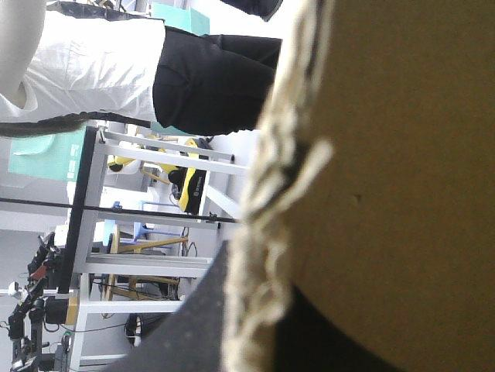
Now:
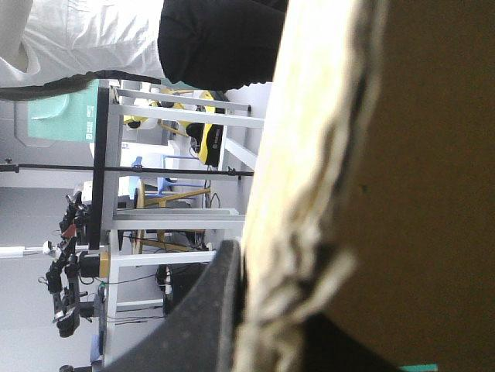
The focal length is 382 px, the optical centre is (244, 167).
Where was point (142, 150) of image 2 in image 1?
[121, 195]
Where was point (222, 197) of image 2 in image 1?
[199, 246]
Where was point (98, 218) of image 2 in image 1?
[71, 260]
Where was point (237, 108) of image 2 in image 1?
[220, 156]
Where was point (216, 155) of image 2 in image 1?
[196, 203]
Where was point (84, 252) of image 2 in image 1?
[51, 297]
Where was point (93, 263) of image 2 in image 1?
[60, 308]
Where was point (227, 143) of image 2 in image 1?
[209, 191]
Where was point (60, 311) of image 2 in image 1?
[19, 361]
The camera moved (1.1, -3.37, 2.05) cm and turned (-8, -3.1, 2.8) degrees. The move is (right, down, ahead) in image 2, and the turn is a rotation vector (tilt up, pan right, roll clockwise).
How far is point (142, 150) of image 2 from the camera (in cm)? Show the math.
Match in image 1: (121, 195)
Lens distortion: small
With the camera's turn undone = (121, 195) rotated by (8, 3.1, -2.8) degrees = (144, 147)
Disparity in y = 147 - 150 = -3 px, too small to triangulate
Estimated depth ≈ 394.9 cm
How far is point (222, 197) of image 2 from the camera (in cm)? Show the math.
Match in image 1: (199, 246)
Lens distortion: small
With the camera's turn undone = (199, 246) rotated by (8, 3.1, -2.8) degrees = (223, 193)
Disparity in y = 193 - 197 = -4 px, too small to triangulate
Estimated depth ≈ 296.7 cm
